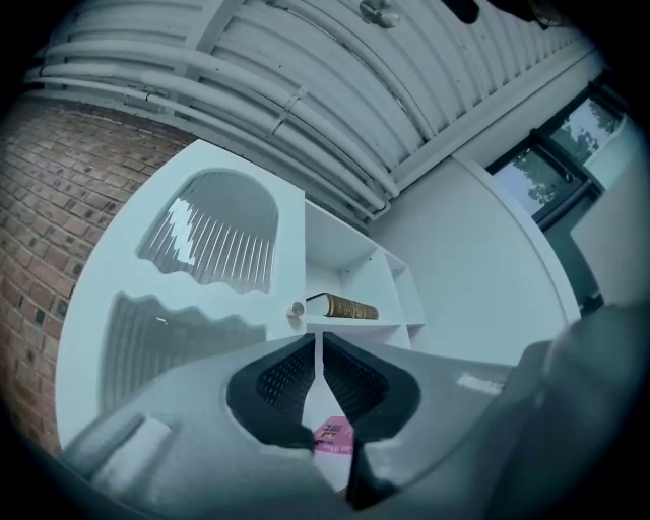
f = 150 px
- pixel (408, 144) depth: 44 inches
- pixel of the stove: not in this picture
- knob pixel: (297, 308)
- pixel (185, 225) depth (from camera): 7 inches
